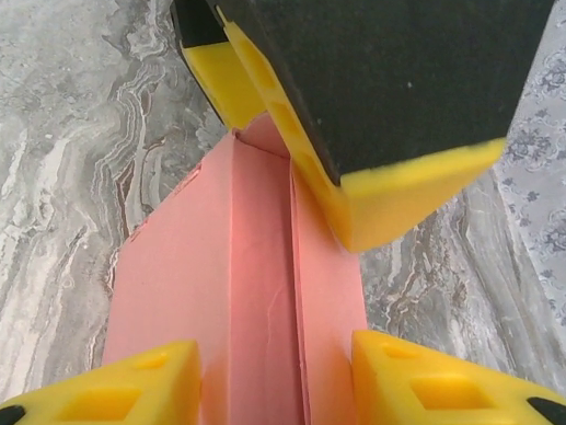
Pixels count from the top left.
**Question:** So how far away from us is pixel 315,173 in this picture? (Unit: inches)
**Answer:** 3.5

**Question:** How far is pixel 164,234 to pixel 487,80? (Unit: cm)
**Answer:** 10.1

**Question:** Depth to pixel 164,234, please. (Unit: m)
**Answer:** 0.137

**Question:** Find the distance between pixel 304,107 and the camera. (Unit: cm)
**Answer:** 6.8

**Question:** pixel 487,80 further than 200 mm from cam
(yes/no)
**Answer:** no

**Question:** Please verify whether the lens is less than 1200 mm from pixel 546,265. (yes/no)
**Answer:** yes

